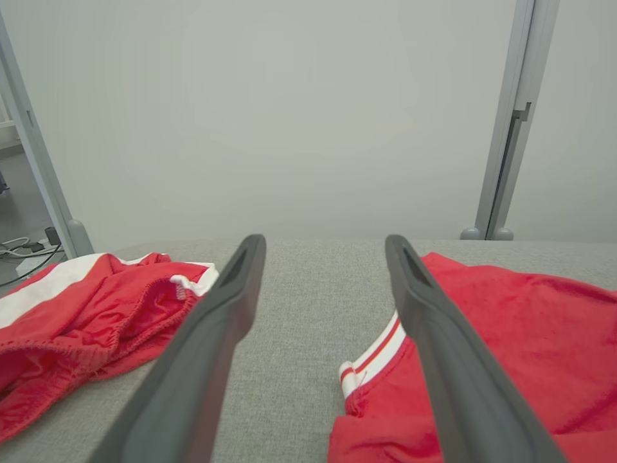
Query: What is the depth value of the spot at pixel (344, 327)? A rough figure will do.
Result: around 10 in
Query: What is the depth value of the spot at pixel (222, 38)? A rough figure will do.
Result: around 23 in
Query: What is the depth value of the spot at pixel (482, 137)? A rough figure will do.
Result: around 23 in
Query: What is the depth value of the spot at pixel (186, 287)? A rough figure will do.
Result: around 11 in
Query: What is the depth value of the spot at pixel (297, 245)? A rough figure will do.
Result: around 16 in
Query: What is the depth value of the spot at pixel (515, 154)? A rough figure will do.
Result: around 23 in
